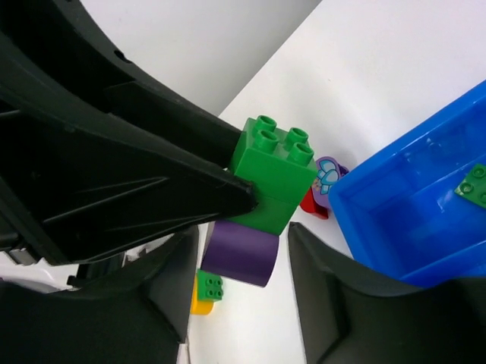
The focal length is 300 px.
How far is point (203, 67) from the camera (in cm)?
63.4
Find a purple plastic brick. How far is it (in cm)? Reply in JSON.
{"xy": [240, 252], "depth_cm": 13.3}
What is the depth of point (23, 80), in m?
0.091
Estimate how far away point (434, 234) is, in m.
0.270
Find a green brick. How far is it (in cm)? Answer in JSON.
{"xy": [272, 157], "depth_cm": 11.9}
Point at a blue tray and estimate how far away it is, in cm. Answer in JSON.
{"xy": [405, 224], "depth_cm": 29.1}
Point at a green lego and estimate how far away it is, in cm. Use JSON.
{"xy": [209, 283], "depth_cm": 44.0}
